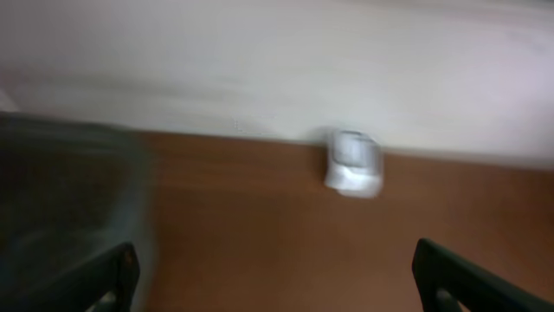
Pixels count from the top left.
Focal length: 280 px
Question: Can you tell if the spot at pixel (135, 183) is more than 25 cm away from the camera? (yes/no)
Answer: yes

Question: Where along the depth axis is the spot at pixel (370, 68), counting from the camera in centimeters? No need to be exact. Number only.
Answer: 55

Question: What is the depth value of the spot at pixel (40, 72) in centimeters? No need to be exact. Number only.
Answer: 55

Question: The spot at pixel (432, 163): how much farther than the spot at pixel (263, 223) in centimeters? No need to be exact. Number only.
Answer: 17

